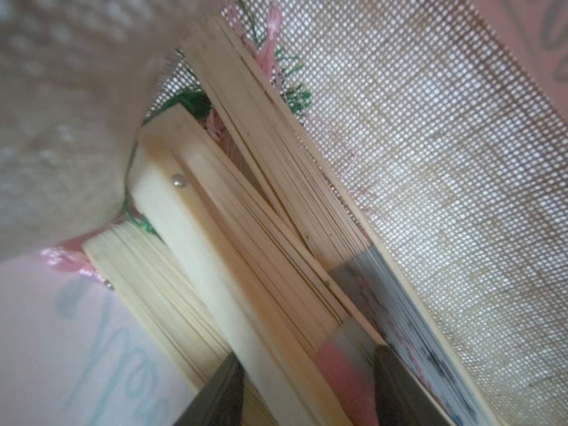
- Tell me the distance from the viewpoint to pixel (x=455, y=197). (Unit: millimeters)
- 110 mm
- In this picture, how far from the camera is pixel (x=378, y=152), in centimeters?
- 11.3 cm
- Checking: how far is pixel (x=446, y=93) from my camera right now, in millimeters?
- 103 mm
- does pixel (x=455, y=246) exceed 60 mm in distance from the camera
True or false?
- true
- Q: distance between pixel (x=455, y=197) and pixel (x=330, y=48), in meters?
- 0.085 m
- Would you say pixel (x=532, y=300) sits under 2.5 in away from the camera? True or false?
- false
